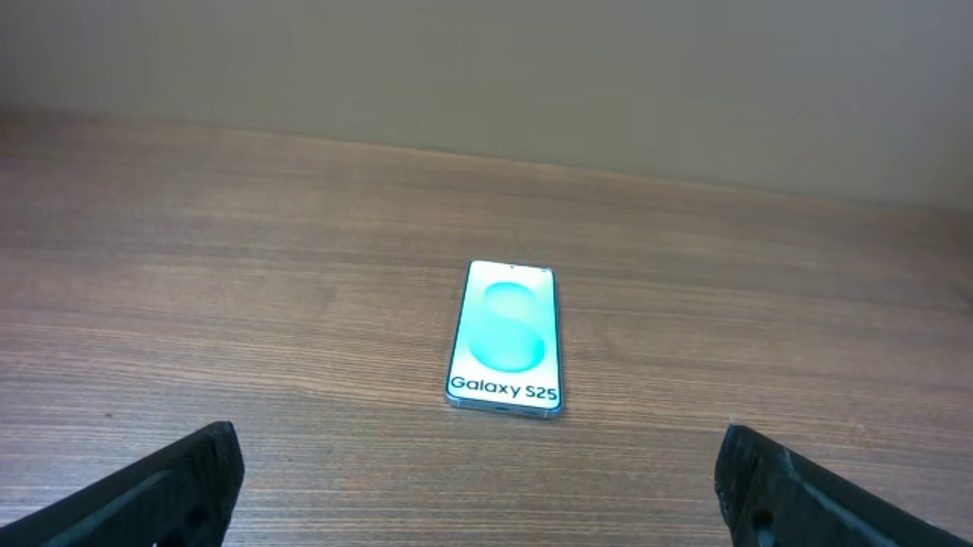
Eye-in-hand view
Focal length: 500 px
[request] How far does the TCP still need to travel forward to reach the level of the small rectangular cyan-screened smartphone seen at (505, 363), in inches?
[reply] 7.2 inches
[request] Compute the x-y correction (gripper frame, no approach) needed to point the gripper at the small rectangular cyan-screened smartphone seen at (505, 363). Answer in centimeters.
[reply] right 1.2 centimeters and down 11.4 centimeters
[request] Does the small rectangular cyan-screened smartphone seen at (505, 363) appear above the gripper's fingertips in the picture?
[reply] yes
